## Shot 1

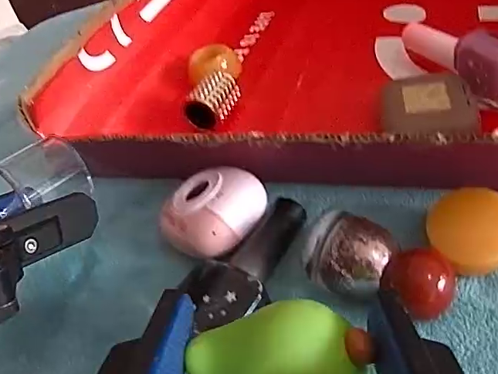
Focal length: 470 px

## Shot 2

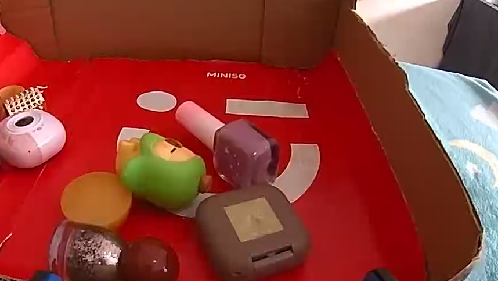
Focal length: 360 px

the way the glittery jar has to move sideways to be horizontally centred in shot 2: right.
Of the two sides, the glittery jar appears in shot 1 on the right.
